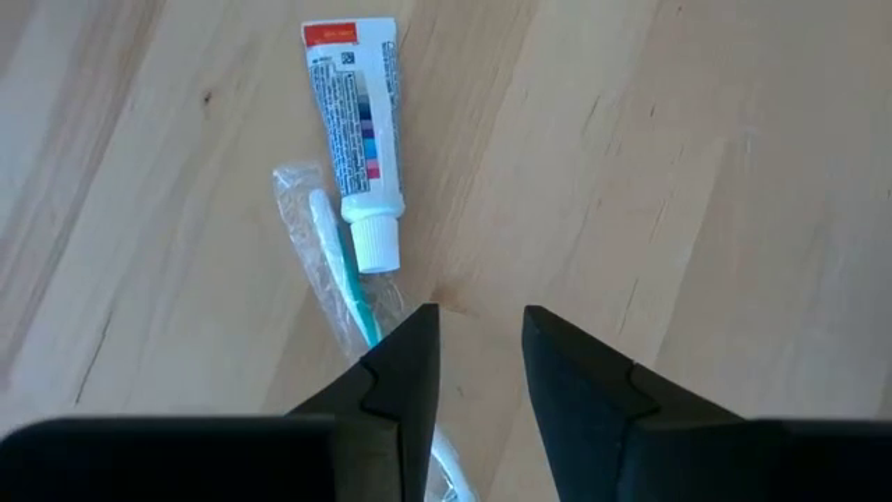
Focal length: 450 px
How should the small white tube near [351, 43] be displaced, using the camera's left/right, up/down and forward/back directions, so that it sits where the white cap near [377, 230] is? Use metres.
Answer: Right 0.012 meters, down 0.074 meters, back 0.015 meters.
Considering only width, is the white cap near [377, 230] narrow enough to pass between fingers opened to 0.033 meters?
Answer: Yes.
